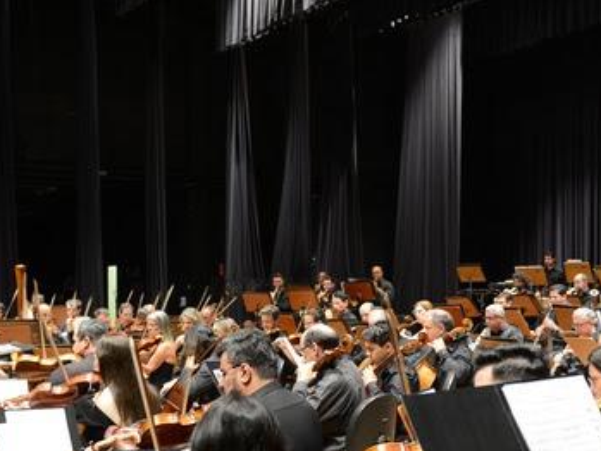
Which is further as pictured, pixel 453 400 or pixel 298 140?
pixel 298 140

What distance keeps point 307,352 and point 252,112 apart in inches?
485

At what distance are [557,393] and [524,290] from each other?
12.1m

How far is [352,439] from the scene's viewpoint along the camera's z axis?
5113 millimetres

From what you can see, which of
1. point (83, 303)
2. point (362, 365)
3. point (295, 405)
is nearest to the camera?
point (295, 405)

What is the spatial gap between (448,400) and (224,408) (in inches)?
20.4

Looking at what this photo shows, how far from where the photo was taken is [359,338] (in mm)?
9421

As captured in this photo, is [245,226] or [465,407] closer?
[465,407]

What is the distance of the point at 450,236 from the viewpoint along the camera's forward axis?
16.3 m

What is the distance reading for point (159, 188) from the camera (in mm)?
15295

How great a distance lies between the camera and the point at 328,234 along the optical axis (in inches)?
666

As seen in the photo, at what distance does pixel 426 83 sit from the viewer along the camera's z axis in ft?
55.3

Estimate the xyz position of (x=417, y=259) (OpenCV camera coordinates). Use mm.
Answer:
(1940, 562, 16720)

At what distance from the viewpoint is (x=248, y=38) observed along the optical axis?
1400 centimetres

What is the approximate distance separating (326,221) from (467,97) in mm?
4965

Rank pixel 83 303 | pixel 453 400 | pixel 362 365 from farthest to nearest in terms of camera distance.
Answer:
pixel 83 303, pixel 362 365, pixel 453 400

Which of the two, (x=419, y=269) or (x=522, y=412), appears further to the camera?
(x=419, y=269)

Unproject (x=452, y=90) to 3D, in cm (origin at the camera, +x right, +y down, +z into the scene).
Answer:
(245, -217, 1650)

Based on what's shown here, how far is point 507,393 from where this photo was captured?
233 centimetres

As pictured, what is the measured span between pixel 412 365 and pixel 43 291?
11.8m

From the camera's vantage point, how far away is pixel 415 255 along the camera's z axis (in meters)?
16.8

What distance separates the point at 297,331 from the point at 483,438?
34.1 feet

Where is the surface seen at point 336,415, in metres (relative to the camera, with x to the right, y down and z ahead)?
(0.21, 1.11, 5.85)
